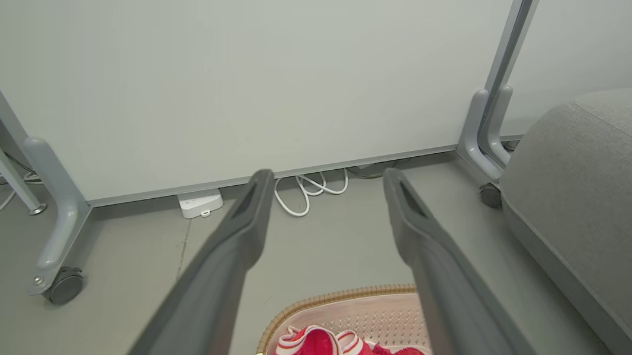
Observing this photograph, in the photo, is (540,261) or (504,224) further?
(504,224)

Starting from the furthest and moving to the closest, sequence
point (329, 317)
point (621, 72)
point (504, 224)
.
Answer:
point (621, 72) > point (504, 224) > point (329, 317)

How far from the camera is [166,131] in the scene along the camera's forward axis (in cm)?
58.6

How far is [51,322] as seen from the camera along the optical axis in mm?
537

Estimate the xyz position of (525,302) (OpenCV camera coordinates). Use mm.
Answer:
(393, 237, 519)

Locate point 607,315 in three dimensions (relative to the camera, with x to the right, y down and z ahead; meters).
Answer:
(0.419, 0.202, 0.378)

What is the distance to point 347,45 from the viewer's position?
1.780ft

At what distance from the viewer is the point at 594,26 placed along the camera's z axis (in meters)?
0.616

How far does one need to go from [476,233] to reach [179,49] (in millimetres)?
715

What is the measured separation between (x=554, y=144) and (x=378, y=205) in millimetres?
392

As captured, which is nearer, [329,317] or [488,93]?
[329,317]

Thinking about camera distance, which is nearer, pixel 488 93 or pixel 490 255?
pixel 490 255

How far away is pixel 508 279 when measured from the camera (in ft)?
1.827

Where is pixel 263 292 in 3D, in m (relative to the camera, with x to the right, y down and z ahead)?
(-0.096, 0.216, 0.567)

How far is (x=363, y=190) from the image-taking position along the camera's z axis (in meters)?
0.772

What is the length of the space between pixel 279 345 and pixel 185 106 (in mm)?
446

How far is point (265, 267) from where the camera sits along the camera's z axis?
607 mm

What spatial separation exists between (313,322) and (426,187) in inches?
19.93

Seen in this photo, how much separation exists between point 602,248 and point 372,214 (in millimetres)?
426

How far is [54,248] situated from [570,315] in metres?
0.966

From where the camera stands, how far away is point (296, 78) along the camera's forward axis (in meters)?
0.567

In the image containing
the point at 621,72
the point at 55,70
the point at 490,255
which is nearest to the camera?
the point at 55,70

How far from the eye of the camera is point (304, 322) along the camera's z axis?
0.391m
